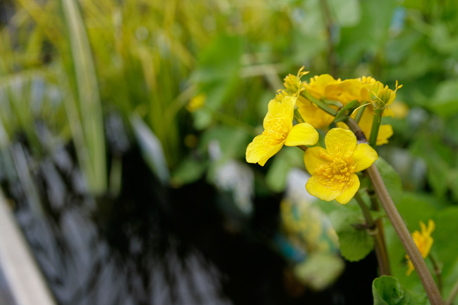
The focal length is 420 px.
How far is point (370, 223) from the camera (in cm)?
23.8
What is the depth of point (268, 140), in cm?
23.0
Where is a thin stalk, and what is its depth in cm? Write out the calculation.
Location: (375, 236)
Edges: (357, 192), (388, 274)
Apparent size = √((388 − 357)² + (274 − 192)²) = 88 px
Real size ≈ 5.4 cm
Distance from the camera = focal length × real size / apparent size = 420 × 5.4 / 88 = 25.8 cm
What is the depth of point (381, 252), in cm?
25.7
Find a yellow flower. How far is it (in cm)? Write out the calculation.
Location: (337, 166)
Edges: (318, 197), (355, 136)
Apparent size = √((355 − 318)² + (197 − 136)²) = 71 px
Real size ≈ 3.7 cm
Distance from the camera = focal length × real size / apparent size = 420 × 3.7 / 71 = 21.9 cm
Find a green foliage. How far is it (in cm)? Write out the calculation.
Location: (352, 234)
Edges: (341, 209), (361, 258)
Apparent size = √((361 − 341)² + (258 − 209)²) = 53 px
Real size ≈ 3.2 cm
Distance from the camera = focal length × real size / apparent size = 420 × 3.2 / 53 = 25.4 cm
